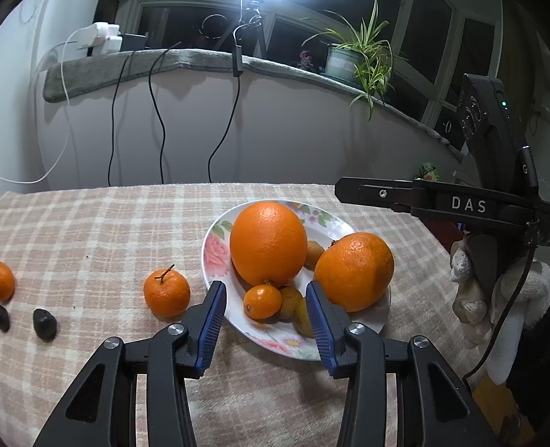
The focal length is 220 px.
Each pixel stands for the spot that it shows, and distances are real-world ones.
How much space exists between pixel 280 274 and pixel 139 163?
0.426m

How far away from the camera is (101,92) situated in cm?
27.6

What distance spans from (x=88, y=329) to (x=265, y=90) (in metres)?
0.482

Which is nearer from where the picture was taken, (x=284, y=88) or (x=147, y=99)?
(x=147, y=99)

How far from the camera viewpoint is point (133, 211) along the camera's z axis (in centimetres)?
22.7

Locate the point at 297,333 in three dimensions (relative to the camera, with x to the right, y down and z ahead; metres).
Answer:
(0.017, 0.081, 0.151)

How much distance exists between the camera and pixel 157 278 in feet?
0.463

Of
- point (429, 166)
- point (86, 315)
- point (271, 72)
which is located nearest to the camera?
point (86, 315)

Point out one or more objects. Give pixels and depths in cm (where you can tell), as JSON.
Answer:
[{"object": "smaller mandarin", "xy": [1, 281]}, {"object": "plate", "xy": [214, 249], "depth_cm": 18.2}, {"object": "big orange", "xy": [268, 242], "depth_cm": 16.0}, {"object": "kumquat", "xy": [262, 301], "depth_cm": 14.3}, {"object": "checked cloth", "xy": [89, 235], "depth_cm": 17.9}]

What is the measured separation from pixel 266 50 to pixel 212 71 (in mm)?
833

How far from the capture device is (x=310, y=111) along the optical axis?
472 millimetres

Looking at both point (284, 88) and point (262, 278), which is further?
point (284, 88)

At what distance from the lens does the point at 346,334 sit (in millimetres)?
75

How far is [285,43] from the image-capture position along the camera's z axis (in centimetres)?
89.8

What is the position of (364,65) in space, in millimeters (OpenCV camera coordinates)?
(205, -357, 382)

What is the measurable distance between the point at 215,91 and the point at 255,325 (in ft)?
1.376

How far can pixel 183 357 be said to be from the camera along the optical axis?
0.065 metres

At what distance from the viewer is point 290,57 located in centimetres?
94.4
